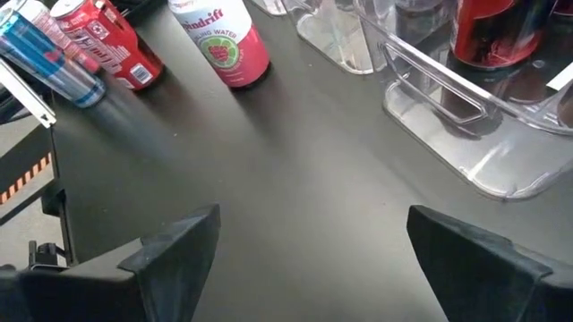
Operator: remaining TCP advance to the pink raspberry-lime can at (216, 21)? Tell me briefly.
Robot: 20.7 cm forward.
Operator: Relative move from jaws to the Coke can at (498, 25)? Use a full sentence.
Robot: Move 14.6 cm to the right, 7.7 cm up and 13.8 cm forward.
Operator: For the next grasp on the pink raspberry-lime can at (216, 21), shift left or shift right? Tell me briefly.
Robot: Confirmed: left.
Operator: Looking at the wrist camera feed, what's the up/down separation between the pink raspberry-lime can at (216, 21) and the gripper's pointing line? Tell me briefly.
Robot: I'd say 8.7 cm up.
